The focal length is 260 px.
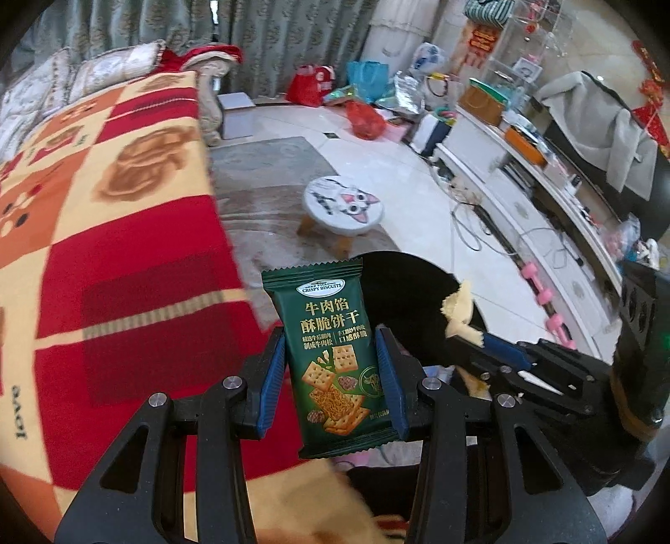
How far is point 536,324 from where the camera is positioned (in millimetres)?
954

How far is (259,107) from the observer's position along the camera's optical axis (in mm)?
1548

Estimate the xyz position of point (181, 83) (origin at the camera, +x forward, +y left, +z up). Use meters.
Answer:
(0.501, 0.440, 0.557)

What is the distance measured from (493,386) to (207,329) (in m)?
0.196

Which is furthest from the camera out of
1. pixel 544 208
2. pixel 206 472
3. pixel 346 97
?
pixel 346 97

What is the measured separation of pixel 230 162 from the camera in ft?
3.509

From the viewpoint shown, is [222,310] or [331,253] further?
[331,253]

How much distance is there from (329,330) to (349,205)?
72.9 cm

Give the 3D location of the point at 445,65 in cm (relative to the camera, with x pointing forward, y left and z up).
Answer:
(130.2, -83.9, 153.7)

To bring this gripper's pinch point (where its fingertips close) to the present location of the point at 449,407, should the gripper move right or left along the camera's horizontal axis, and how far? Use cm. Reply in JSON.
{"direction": "right", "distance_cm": 3.6}

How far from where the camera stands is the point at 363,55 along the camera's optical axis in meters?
1.599

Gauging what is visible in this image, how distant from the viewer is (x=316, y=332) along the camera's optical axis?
112mm

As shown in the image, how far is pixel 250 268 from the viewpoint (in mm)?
779

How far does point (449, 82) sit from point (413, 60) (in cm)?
38.4

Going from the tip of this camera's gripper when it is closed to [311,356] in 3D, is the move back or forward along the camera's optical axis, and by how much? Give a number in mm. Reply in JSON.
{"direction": "back", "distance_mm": 24}

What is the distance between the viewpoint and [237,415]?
0.067m

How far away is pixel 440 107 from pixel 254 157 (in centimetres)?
132.6

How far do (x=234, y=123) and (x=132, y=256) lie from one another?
1.281 metres

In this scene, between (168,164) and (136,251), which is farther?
(168,164)

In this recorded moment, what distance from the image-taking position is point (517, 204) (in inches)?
43.63

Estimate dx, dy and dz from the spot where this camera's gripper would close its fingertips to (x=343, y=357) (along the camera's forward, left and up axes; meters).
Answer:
(-0.023, -0.005, -0.001)

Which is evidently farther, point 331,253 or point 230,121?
point 230,121

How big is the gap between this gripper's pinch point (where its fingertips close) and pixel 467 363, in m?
0.086

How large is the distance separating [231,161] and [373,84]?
1.302 m

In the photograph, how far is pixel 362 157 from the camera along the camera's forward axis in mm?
1362

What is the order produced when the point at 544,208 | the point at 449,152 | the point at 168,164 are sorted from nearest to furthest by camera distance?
1. the point at 168,164
2. the point at 544,208
3. the point at 449,152

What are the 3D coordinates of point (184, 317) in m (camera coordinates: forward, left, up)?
(0.178, 0.116, -0.035)
